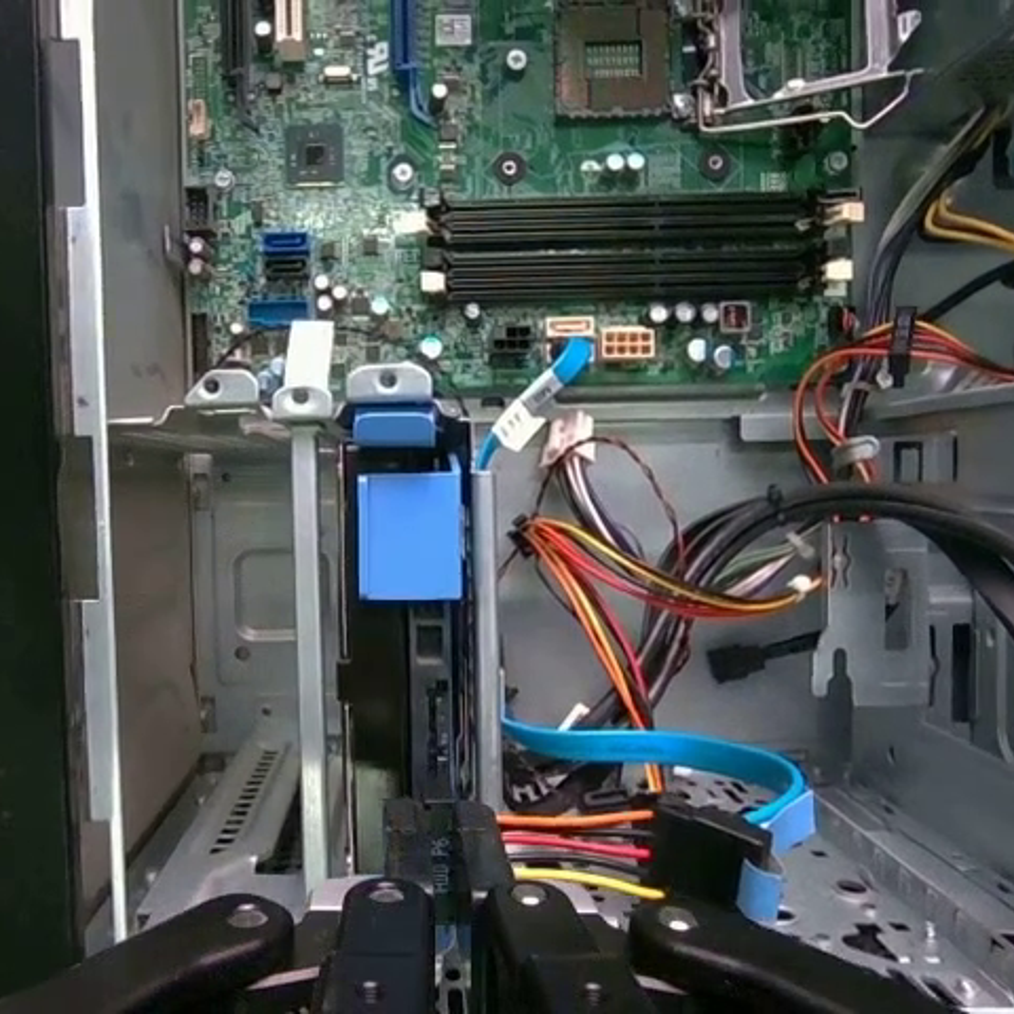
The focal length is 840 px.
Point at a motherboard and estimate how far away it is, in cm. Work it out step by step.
Location: (467, 180)
Edge pixels: (186, 197), (848, 197)
Apparent size = 848 − 186 = 662 px
Physical size ≈ 23.3 cm
Distance from the camera = focal length × physical size ÷ apparent size = 840 × 23.3 ÷ 662 = 29.6 cm
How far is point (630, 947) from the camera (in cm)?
10.1
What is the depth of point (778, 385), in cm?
30.9
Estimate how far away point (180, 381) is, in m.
0.304
